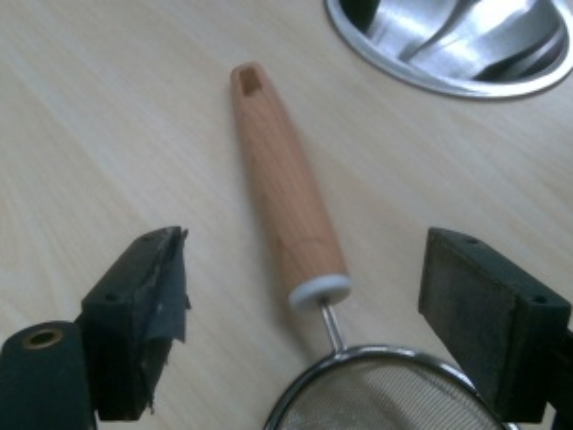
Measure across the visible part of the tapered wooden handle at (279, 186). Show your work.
Real size ≈ 2.2 cm
Opposite edges: (256, 195), (311, 176)
Size in the image = √((311 − 256)² + (195 − 176)²) = 58 px
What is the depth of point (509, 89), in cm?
20.4
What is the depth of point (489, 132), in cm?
19.5
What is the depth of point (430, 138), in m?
0.19
